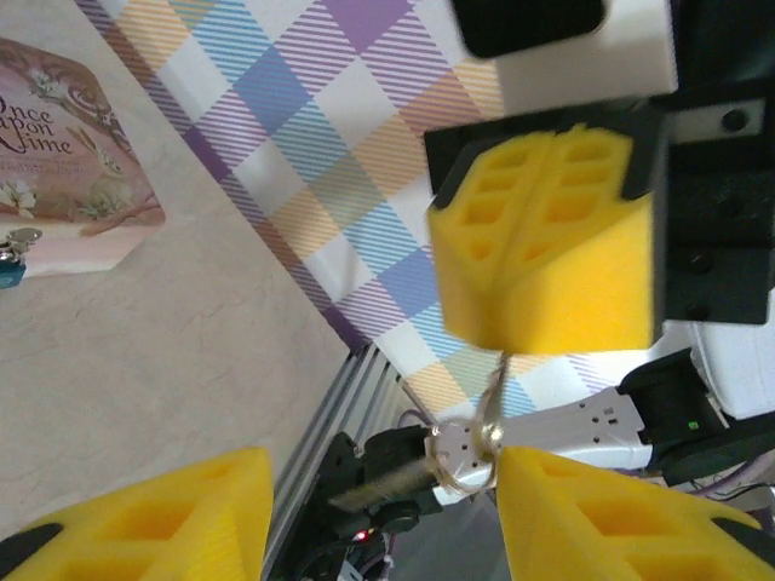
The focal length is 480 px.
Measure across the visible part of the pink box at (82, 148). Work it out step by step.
Physical span ≈ 19.4 cm
Edges: (82, 64), (82, 271)
Span in pixels = 271 − 64 = 207 px
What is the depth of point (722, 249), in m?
0.133
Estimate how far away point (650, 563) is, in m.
0.060
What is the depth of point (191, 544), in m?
0.060
